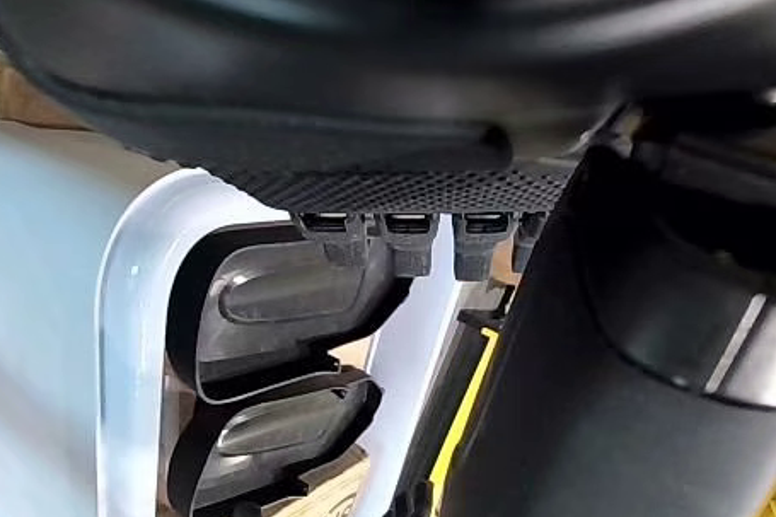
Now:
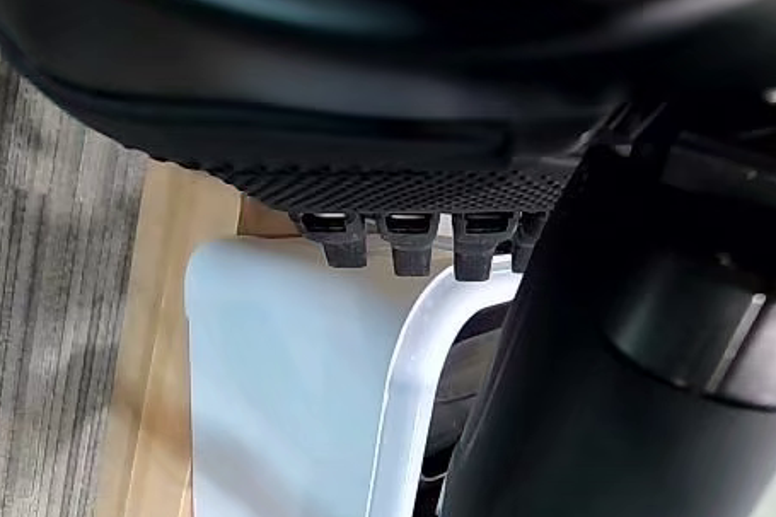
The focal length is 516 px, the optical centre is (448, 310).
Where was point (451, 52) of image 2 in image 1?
on the gripper
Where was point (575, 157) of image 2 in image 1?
on the gripper
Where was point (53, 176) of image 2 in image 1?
out of view
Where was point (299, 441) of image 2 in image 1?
[51, 367]
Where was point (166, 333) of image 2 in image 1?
out of view
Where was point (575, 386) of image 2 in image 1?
on the gripper
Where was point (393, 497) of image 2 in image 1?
[132, 431]
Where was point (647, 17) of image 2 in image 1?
on the gripper
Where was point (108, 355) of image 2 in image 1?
out of view
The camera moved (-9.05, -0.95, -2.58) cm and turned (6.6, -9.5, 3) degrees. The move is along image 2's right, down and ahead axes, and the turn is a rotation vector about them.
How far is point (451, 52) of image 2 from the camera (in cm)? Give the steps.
In image 1: it moves with the camera, so can't triangulate
Estimated depth ≈ 4.9 cm
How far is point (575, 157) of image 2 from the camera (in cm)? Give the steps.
In image 1: it moves with the camera, so can't triangulate
Estimated depth ≈ 6.0 cm
